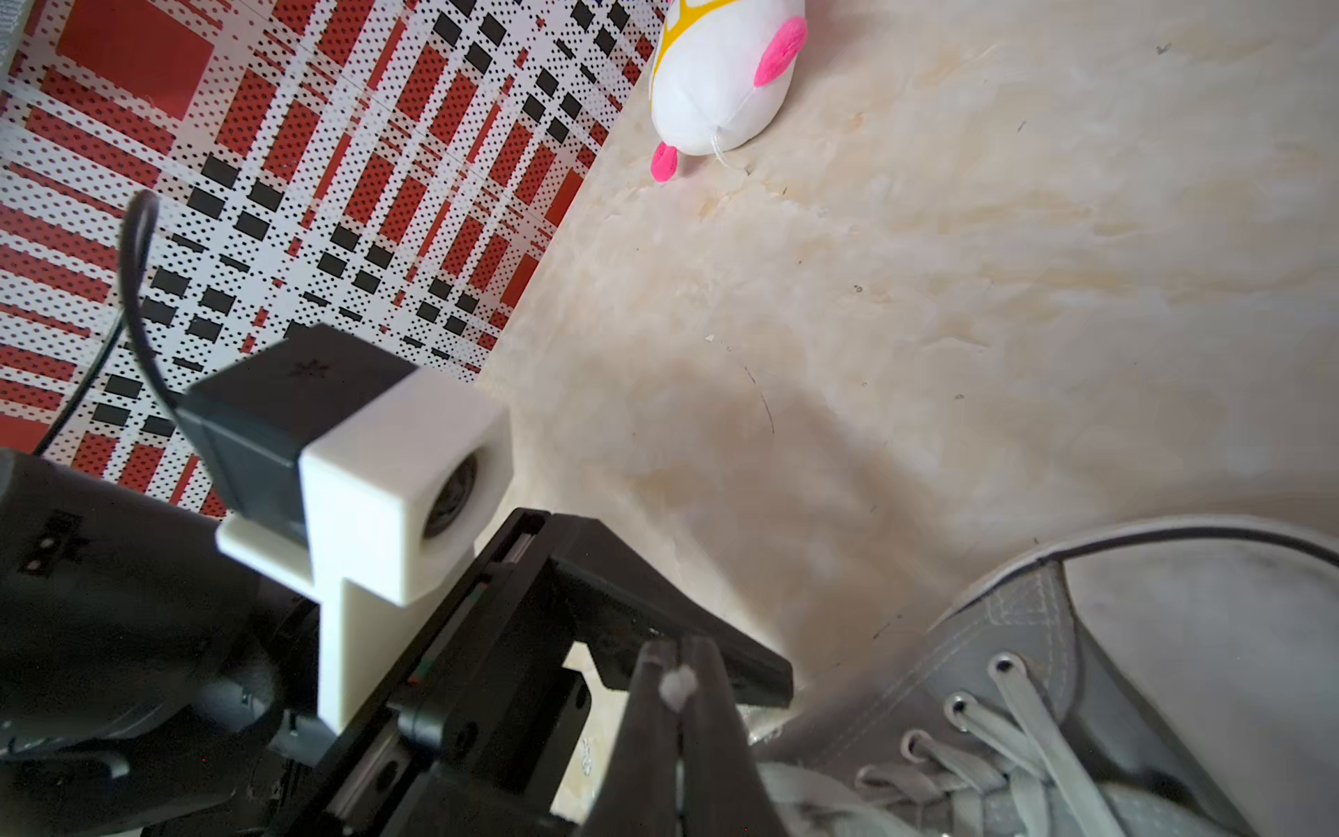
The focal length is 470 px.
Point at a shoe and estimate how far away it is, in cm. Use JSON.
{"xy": [1118, 716], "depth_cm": 11.3}
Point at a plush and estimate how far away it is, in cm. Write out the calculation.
Position in the image: (722, 62)
Edge pixels: (650, 91), (787, 91)
Apparent size = 787 − 650 = 137 px
Physical size ≈ 9.3 cm
Distance = focal length × physical size ÷ apparent size = 470 × 9.3 ÷ 137 = 31.9 cm
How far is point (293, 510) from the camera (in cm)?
8.5
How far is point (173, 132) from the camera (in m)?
0.403
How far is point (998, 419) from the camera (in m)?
0.187
